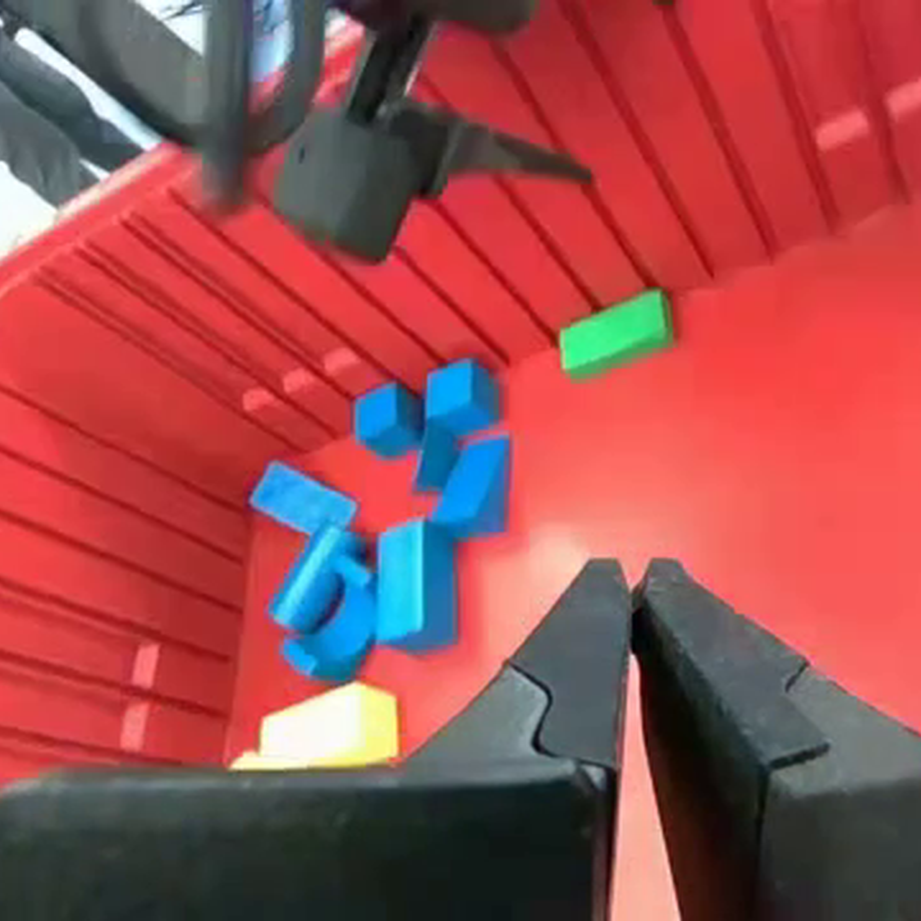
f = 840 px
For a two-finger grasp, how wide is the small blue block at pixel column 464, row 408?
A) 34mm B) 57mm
A
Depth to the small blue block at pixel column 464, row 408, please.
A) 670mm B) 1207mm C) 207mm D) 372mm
D
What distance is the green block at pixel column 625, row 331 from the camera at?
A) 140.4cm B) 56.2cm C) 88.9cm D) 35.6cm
D
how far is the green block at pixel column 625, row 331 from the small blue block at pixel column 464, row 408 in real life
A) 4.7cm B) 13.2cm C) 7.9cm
C
